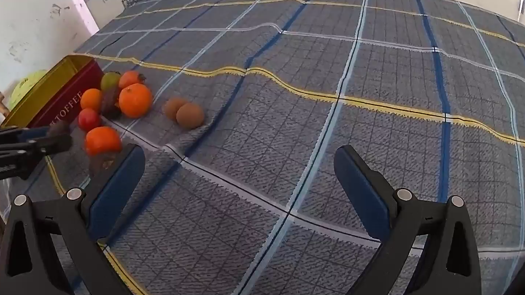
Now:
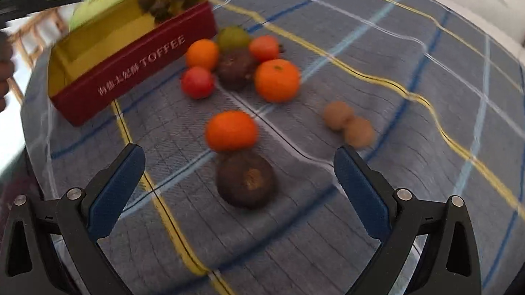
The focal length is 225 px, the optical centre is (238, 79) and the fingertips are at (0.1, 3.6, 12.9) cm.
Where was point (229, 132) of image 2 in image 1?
[96, 141]
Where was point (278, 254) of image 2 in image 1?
[143, 226]
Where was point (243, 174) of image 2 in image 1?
[103, 163]
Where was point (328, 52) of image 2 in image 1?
[182, 66]
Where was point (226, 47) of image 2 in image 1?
[105, 89]
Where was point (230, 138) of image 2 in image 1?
[97, 145]
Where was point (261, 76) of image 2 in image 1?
[120, 100]
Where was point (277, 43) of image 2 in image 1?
[138, 74]
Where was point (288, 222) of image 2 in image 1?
[146, 198]
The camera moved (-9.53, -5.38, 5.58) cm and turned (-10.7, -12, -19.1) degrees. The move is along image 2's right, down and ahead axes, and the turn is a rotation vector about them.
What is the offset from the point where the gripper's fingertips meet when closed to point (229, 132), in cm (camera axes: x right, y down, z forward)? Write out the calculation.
In image 1: (96, 141)
Lens distortion: too large to triangulate
Estimated depth ~ 14.9 cm
Right of the camera = (x - centre x) * depth / focal length = (229 - 238) * 14.9 / 225 = -0.6 cm
Down from the camera = (y - centre y) * depth / focal length = (132 - 79) * 14.9 / 225 = 3.5 cm
Offset = (right, down, depth) - fingertips = (-0.6, 3.5, 14.9) - (0.1, 3.6, 12.9) = (-0.7, -0.1, 2.0) cm
If I closed now, would that point be between the fingertips? no
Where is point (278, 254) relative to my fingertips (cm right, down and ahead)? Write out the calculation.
In image 1: (143, 226)
Lens distortion: too large to triangulate
Estimated depth ~ 11.0 cm
Right of the camera ~ 2.6 cm
Down from the camera ~ 11.2 cm
Offset = (right, down, depth) - fingertips = (2.6, 11.2, 11.0) - (0.1, 3.6, 12.9) = (2.5, 7.6, -1.9) cm
If I closed now, would that point be between the fingertips? no
